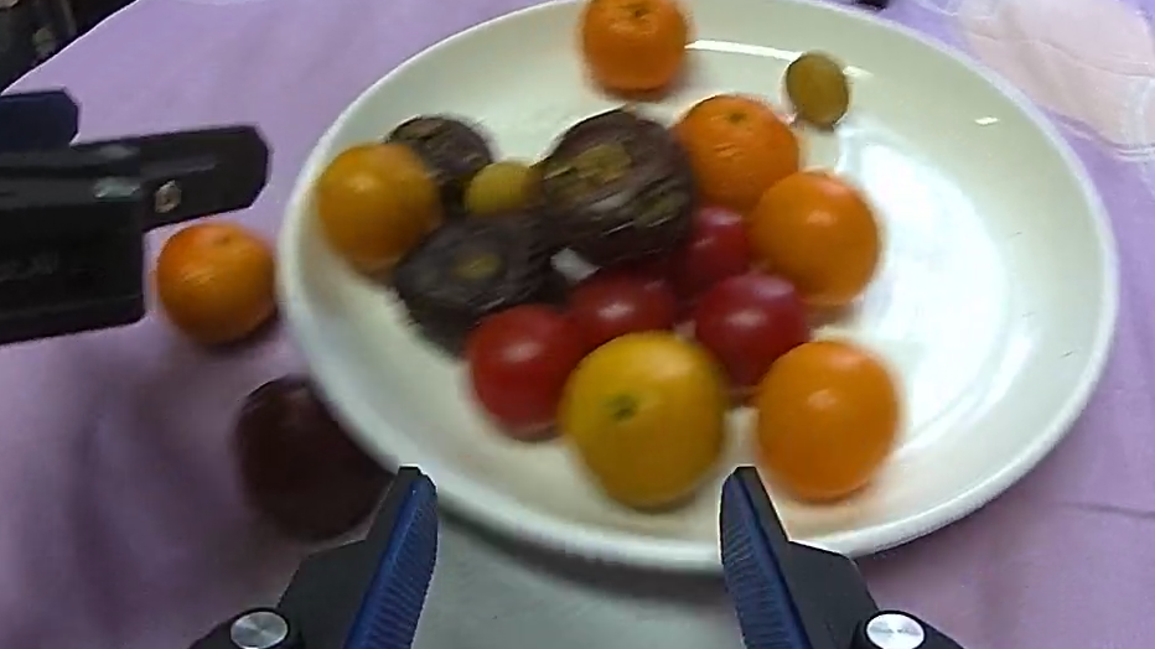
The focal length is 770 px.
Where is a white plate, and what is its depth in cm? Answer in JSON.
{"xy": [993, 296], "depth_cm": 21.1}
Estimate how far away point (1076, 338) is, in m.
0.174
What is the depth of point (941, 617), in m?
0.155
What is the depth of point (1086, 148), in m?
0.274
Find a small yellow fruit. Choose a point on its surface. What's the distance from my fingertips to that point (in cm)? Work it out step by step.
Where the fingertips would meet: at (586, 504), depth ≈ 12.9 cm
Small yellow fruit: at (821, 89), depth ≈ 26.8 cm
Ahead = object depth − fingertip depth = 26.8 − 12.9 = 13.9 cm
Right of the fingertips ≈ 8.8 cm
Down from the fingertips ≈ -11.3 cm
Straight-line distance = √(ahead² + right² + down²) = √(13.9² + 8.8² + (-11.3)²) = 20.0 cm
